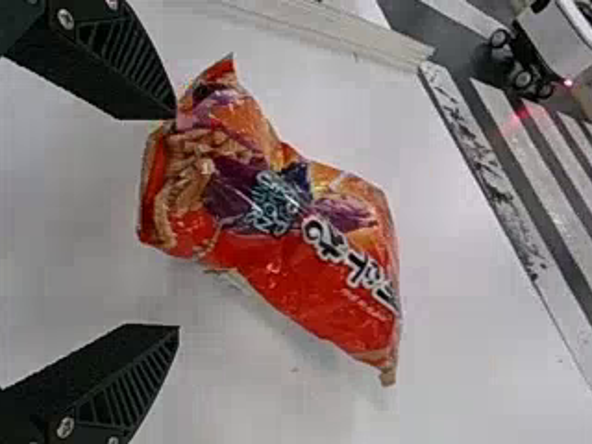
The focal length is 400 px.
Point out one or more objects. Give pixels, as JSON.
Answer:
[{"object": "bag", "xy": [296, 230]}]

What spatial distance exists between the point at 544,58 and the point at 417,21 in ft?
4.669

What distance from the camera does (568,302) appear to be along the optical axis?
221.5cm

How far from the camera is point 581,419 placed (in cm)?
41.8

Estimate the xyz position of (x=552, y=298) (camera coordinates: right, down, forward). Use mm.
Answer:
(1423, 428, 2125)

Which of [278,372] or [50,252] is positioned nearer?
[50,252]

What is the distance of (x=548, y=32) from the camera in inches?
136.87

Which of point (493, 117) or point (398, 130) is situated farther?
point (493, 117)

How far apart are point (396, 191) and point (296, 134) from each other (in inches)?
5.12

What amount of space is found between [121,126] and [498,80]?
398.2 centimetres

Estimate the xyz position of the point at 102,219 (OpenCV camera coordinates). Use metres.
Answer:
(-0.118, -0.002, 0.255)

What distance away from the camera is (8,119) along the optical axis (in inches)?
10.08

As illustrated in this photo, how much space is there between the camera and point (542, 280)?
216.5cm

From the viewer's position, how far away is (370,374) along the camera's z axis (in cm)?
30.2

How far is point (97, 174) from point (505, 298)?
1.416 feet

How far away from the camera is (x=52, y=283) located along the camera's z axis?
227mm

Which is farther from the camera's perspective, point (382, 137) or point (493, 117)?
point (493, 117)

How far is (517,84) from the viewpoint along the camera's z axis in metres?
3.722
